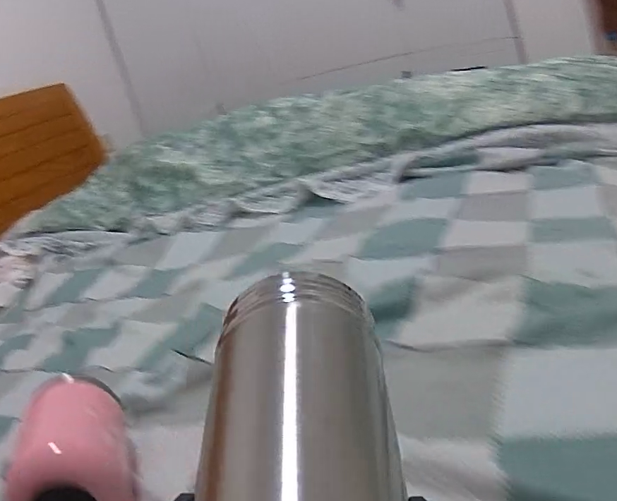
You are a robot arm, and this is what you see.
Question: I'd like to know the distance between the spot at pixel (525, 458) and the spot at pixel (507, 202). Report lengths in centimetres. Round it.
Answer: 46

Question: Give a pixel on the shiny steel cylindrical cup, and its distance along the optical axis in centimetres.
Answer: (298, 459), 11 centimetres

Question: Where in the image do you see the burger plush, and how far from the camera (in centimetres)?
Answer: not found

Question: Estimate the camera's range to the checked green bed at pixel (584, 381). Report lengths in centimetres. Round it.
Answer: 29

